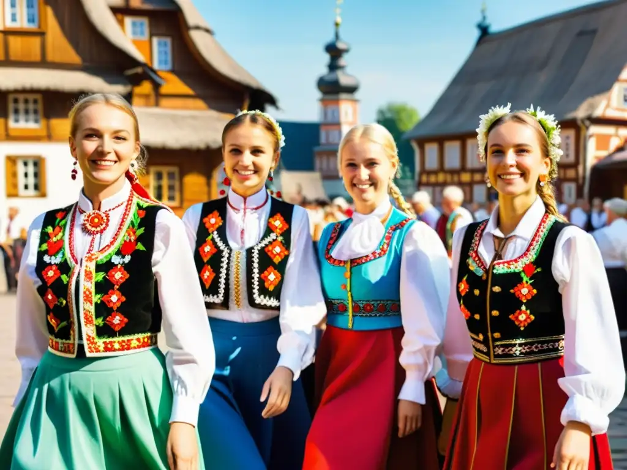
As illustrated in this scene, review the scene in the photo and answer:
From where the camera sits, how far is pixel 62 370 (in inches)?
97.0

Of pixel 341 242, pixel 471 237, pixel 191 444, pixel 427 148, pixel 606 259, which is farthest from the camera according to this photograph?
pixel 427 148

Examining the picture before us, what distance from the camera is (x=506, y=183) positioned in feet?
8.88

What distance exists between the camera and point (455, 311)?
9.78 ft

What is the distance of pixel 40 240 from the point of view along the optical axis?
8.50 feet

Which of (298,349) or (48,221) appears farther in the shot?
(298,349)

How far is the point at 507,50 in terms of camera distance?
120 feet

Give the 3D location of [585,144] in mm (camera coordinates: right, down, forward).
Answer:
(9680, -3234, 27938)

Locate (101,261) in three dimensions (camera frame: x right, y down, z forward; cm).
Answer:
(-67, 8, 248)

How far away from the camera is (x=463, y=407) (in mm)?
2768

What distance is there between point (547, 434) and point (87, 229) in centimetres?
164

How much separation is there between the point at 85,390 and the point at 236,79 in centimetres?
2247

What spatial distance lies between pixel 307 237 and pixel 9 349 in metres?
6.74

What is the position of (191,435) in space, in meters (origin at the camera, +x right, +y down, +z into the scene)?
(-0.38, 0.62, 2.43)

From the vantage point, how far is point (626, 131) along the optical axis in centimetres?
2828

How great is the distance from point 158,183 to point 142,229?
22.1m

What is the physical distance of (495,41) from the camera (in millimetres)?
38188

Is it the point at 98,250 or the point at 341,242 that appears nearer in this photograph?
the point at 98,250

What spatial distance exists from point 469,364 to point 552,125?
913mm

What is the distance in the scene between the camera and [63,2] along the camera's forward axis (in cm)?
2245

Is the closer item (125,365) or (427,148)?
(125,365)

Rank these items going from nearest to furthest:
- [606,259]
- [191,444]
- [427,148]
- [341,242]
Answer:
[191,444]
[341,242]
[606,259]
[427,148]

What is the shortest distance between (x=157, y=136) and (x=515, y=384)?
70.4 feet
